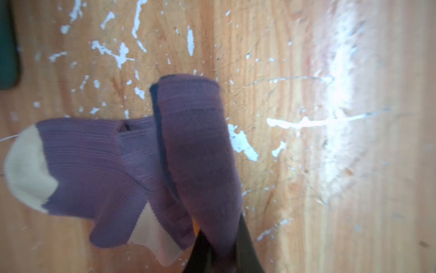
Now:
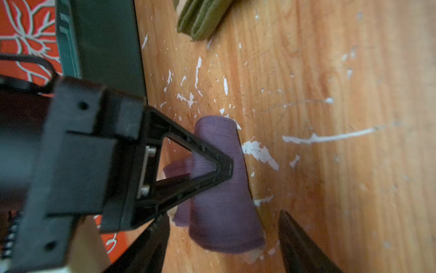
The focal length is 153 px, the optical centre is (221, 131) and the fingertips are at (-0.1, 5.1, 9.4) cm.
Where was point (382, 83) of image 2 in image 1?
[381, 67]
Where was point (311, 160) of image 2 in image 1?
[298, 148]
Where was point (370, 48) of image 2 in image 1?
[378, 27]
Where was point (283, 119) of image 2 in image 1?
[272, 98]
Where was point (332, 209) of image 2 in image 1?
[313, 200]
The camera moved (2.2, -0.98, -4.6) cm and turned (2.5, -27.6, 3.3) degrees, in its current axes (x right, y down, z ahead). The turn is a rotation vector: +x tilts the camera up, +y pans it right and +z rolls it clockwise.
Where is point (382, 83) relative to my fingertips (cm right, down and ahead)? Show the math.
Same point in image 1: (381, 67)
Lens distortion: small
Without the rotation = (381, 67) rotated by (-2.5, 27.6, -3.3) degrees = (713, -33)
Disparity in x = 713 − 382 = 331 px
Pixels from centre = 713 − 221 = 492 px
Depth = (focal length × move right − pixels from centre × move ahead) / disparity = (153 × 2.2 − 492 × (-4.6)) / 331 = (336.6 − (-2263.2)) / 331 = 2599.8 / 331 = 7.9 cm
Right of the camera ≈ 8.4 cm
Down from the camera ≈ -2.3 cm
Offset = (right, down, depth) − fingertips = (8.4, -2.3, 7.9) − (-0.1, 5.1, 9.4) = (8.5, -7.4, -1.5) cm
Would closing now pinch that exact spot? no
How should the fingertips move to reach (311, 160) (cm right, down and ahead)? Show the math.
Same point in image 1: (298, 148)
Lens distortion: small
Without the rotation = (298, 148) rotated by (-2.5, 27.6, -3.3) degrees = (437, 156)
Disparity in x = 437 − 311 = 126 px
Pixels from centre = 437 − 221 = 216 px
Depth = (focal length × move right − pixels from centre × move ahead) / disparity = (153 × 2.2 − 216 × (-4.6)) / 126 = (336.6 − (-993.6)) / 126 = 1330.2 / 126 = 10.6 cm
Right of the camera = (x − centre x) × depth / focal length = (311 − 221) × 10.6 / 153 = 6.2 cm
Down from the camera = (y − centre y) × depth / focal length = (160 − 131) × 10.6 / 153 = 2.0 cm
Offset = (right, down, depth) − fingertips = (6.2, 2.0, 10.6) − (-0.1, 5.1, 9.4) = (6.3, -3.1, 1.2) cm
Would closing now pinch that exact spot? no
